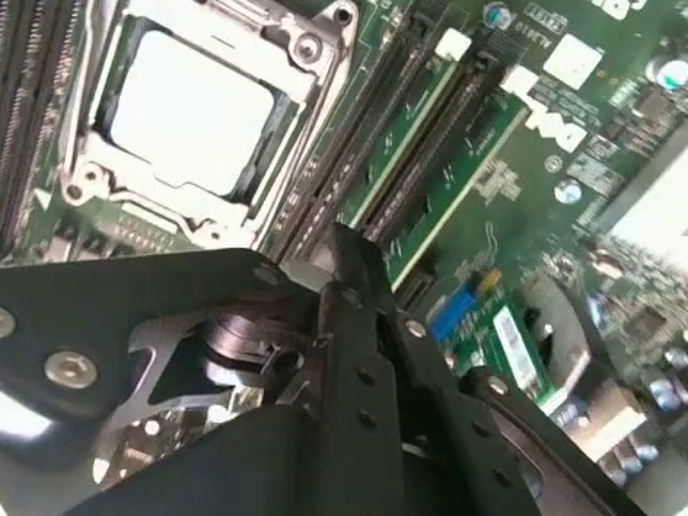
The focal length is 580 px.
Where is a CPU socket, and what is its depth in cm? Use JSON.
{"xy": [187, 107], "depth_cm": 17.9}
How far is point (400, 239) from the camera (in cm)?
19.4
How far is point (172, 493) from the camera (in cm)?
6.9
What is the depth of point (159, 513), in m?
0.07
